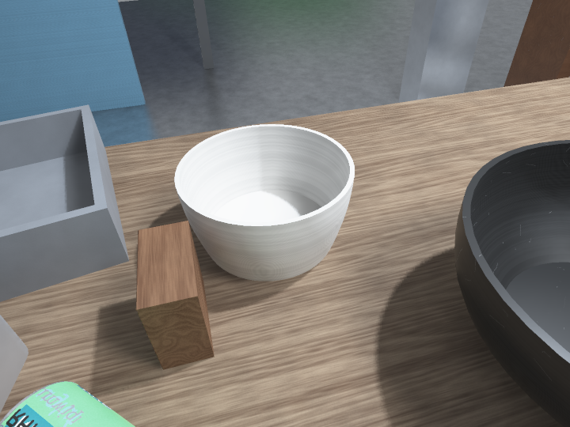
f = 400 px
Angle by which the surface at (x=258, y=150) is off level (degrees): 82°
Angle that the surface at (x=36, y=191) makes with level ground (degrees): 0°
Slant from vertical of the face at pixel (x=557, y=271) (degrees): 90°
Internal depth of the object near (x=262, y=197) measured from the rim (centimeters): 6.6 centimeters
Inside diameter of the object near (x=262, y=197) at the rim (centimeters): 13.4 centimeters
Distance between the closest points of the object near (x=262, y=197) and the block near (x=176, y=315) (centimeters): 0.7 centimeters
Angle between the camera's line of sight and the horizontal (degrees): 40°
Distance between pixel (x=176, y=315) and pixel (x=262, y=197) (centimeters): 18.2 centimeters
